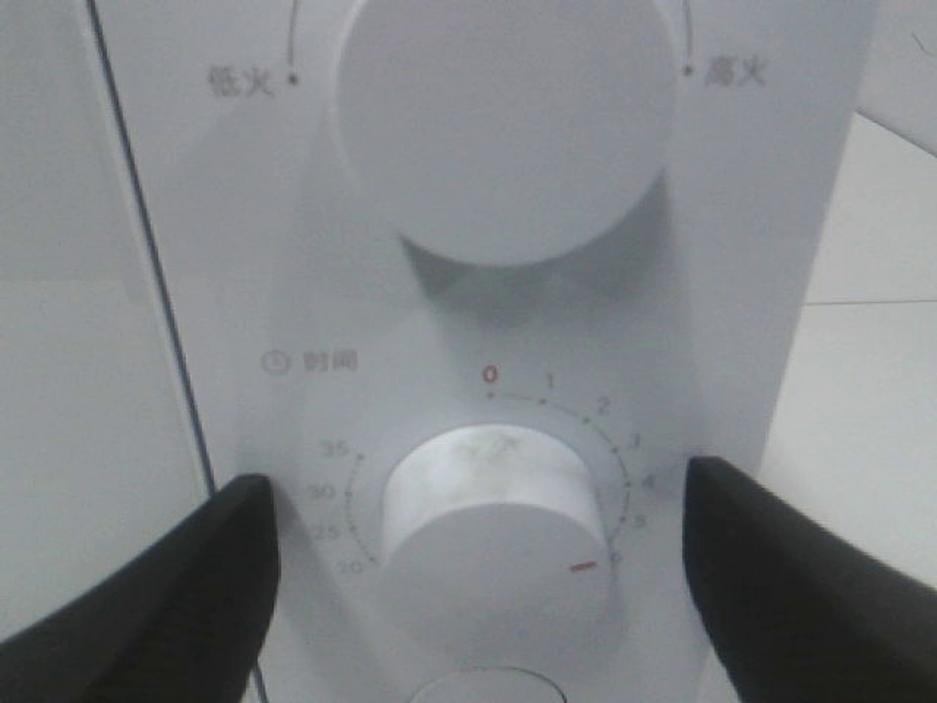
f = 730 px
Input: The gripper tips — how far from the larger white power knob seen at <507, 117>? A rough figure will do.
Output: 7 cm
